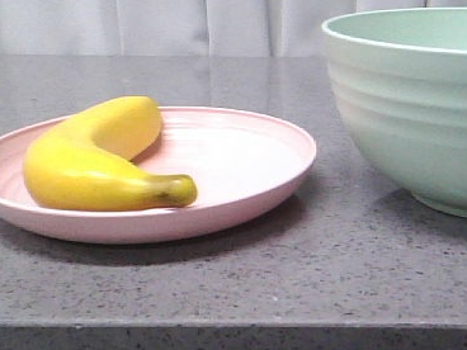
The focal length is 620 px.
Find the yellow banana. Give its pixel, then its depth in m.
(85, 162), 0.285 m
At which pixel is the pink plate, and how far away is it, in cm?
(243, 160), 42.9 cm
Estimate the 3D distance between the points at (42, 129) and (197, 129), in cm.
10.5
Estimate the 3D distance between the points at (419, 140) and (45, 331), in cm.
18.4
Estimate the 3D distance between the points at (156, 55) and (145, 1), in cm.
6.8
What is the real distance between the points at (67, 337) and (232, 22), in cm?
64.3
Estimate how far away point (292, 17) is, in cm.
81.4
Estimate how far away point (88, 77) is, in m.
0.867
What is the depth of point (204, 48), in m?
0.836
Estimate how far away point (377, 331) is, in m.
0.251
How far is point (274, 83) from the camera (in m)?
0.875
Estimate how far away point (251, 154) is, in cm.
43.2
